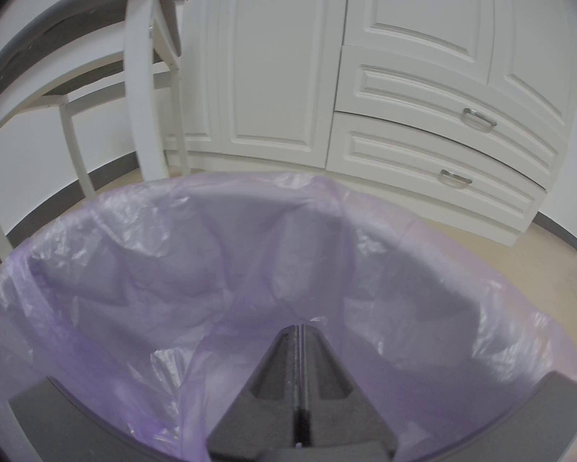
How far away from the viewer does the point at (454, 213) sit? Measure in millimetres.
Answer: ~468 mm
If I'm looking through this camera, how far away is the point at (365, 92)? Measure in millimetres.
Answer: ~385 mm
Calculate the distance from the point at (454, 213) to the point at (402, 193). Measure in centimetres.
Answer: ~20 cm
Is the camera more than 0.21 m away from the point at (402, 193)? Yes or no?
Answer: yes
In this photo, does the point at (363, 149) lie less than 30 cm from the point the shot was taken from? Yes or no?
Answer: no
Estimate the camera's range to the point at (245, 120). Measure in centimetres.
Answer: ~56 cm
